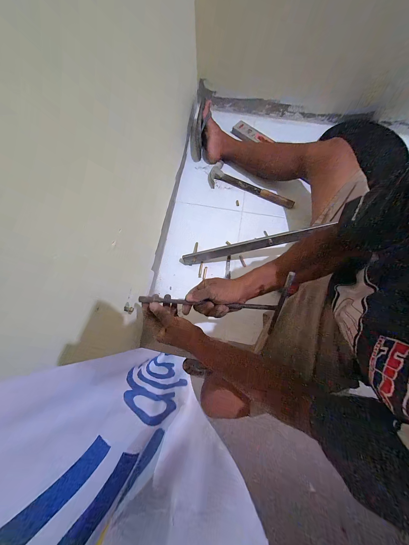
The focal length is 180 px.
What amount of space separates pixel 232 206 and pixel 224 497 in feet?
2.992

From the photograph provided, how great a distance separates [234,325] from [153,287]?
28.5cm

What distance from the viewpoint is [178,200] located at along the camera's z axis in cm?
68.7

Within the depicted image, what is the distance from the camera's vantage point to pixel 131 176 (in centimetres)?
57.2

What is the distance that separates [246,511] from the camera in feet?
1.623

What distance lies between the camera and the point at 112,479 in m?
0.511

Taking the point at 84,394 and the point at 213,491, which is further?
the point at 84,394

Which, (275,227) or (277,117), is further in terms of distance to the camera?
(277,117)

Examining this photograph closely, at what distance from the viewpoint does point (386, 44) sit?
477 millimetres

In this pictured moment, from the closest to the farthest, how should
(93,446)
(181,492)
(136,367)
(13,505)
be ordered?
1. (13,505)
2. (181,492)
3. (93,446)
4. (136,367)

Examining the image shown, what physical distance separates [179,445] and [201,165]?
108.6 centimetres

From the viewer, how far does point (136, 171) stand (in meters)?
0.582

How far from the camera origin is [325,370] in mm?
370

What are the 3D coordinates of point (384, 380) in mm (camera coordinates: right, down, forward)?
(226, 136, 227)

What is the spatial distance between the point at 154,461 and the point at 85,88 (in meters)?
1.012

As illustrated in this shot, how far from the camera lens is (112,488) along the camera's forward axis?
48.8cm

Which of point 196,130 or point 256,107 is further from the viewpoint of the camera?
point 256,107

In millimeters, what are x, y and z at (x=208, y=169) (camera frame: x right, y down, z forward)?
(16, -407, 713)

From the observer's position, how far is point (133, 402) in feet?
2.785

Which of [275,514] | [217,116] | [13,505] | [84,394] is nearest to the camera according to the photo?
[13,505]

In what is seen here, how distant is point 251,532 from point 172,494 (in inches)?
8.31

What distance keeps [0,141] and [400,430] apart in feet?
2.488

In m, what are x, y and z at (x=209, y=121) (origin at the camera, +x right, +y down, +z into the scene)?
(0.017, -0.557, 0.663)
